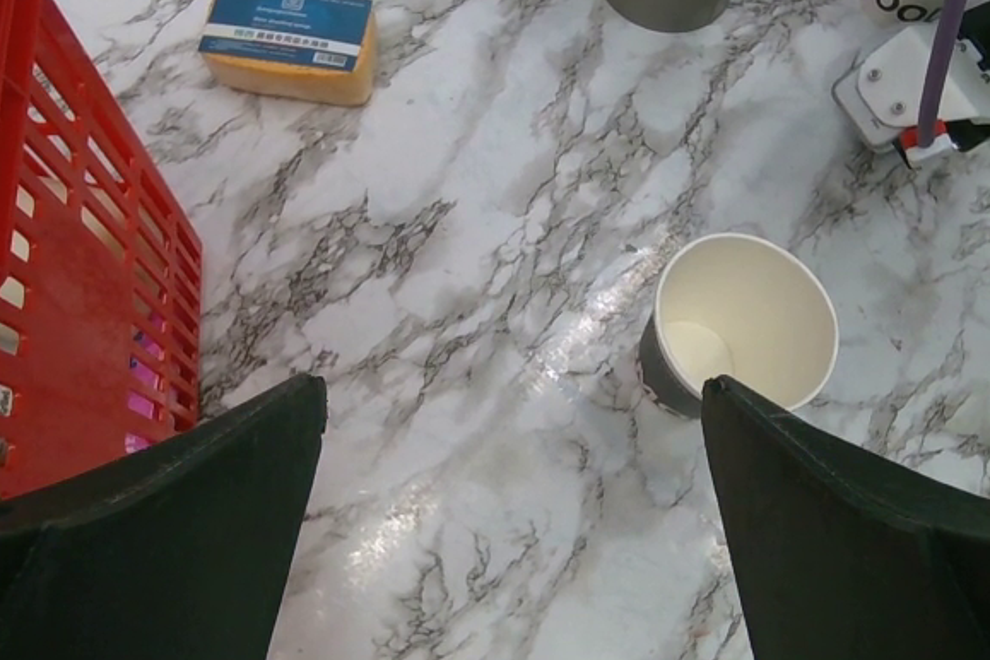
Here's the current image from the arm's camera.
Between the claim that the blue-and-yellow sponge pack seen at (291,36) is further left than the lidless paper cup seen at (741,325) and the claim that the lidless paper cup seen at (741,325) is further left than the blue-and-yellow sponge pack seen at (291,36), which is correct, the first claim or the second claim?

The first claim.

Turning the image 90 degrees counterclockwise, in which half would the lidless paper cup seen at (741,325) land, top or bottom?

Top.

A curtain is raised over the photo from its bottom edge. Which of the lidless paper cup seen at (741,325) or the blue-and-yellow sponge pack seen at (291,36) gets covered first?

The lidless paper cup.

